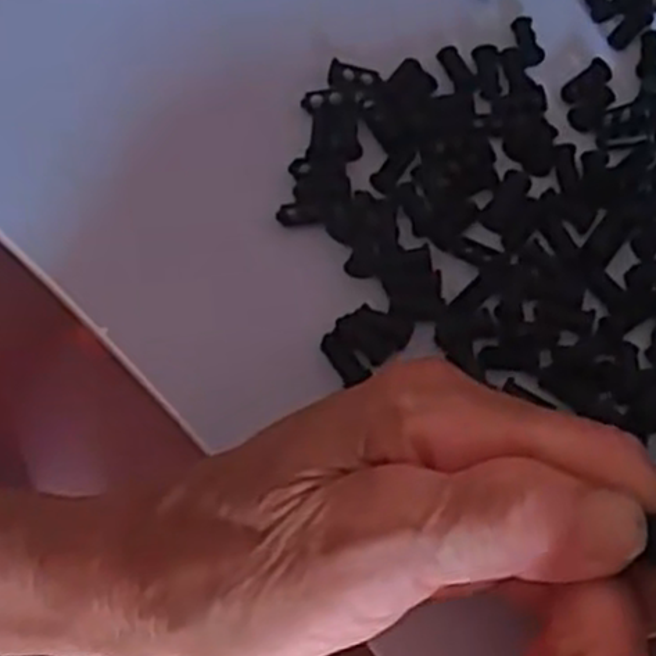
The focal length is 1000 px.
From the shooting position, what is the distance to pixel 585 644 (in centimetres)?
19.6

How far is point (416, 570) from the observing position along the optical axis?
0.634 feet

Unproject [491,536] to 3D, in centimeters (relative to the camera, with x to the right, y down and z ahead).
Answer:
(3.1, 3.9, 19.1)

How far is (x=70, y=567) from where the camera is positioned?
8.92 inches

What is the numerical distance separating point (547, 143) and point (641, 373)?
0.244ft

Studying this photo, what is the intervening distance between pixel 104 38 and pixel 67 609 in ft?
1.453

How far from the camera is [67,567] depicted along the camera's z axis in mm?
227

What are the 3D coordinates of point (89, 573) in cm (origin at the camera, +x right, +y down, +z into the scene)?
(-4.9, 5.1, 22.4)

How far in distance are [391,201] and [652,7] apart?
10.9 centimetres

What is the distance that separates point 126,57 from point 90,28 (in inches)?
1.06

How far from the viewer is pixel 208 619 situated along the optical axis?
203 millimetres

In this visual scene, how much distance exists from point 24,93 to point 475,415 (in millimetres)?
498

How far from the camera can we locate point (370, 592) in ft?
0.638

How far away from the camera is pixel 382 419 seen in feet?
0.691

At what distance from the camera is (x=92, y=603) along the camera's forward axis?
0.222 metres

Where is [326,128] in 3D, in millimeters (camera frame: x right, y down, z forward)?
(0, -61, 300)

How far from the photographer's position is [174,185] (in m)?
0.694
